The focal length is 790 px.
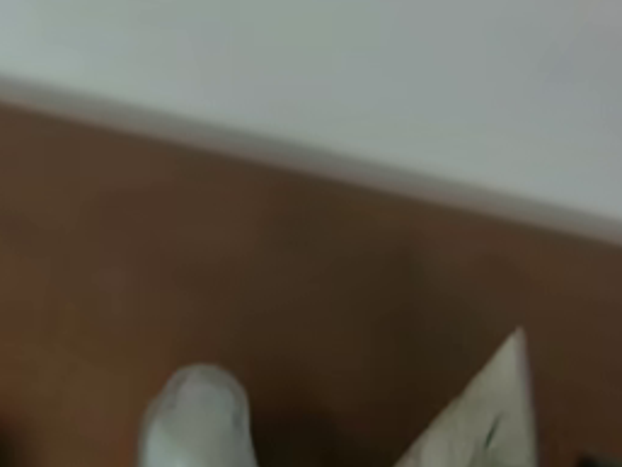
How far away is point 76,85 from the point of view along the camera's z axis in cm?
63.2

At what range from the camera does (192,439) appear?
32.1 centimetres

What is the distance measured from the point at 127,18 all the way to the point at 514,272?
352 millimetres

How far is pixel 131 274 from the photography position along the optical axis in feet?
1.809

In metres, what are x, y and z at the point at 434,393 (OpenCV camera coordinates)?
(0.079, 0.106, 0.545)

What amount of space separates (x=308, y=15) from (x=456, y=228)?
0.687 feet

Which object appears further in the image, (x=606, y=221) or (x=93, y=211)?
(x=606, y=221)

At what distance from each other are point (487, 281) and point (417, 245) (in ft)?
0.188

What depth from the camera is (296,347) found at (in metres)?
0.544

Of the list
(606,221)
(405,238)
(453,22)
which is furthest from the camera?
(606,221)

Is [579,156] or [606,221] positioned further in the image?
[606,221]

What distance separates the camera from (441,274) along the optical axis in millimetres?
618

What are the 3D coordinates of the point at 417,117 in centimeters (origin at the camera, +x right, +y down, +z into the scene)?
(7.8, -8.9, 62.1)

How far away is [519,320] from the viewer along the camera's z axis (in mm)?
604

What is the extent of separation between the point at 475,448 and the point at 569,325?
329 millimetres

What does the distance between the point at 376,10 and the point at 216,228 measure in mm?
194

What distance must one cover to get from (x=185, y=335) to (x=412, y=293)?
6.85 inches

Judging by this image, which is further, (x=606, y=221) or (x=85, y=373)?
(x=606, y=221)

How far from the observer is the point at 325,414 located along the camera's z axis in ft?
1.691

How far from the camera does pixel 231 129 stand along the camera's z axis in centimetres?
65.1

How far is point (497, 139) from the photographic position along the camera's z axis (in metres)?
0.629

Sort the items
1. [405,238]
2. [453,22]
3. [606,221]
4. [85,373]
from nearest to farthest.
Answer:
[85,373] → [453,22] → [405,238] → [606,221]

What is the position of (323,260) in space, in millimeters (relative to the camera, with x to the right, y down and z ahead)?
(7, 20, 600)
